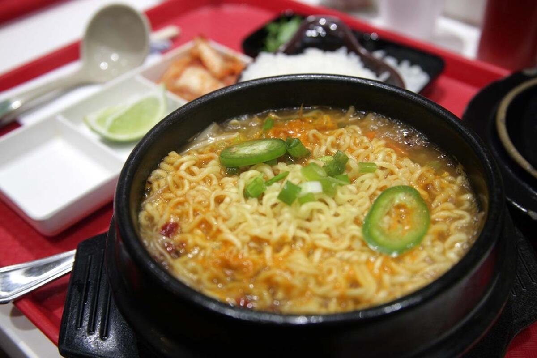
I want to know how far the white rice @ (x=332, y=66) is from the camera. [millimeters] Approximately 476 millimeters.
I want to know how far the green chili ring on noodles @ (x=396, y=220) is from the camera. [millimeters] Approximately 321 millimeters.
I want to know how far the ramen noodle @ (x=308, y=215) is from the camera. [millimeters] Approximately 325 millimeters.
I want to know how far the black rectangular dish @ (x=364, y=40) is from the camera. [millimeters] Approximately 529 millimeters.
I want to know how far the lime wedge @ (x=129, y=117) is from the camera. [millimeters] Approximately 475 millimeters.
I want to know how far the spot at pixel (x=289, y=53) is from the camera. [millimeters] Approximately 501 millimeters.
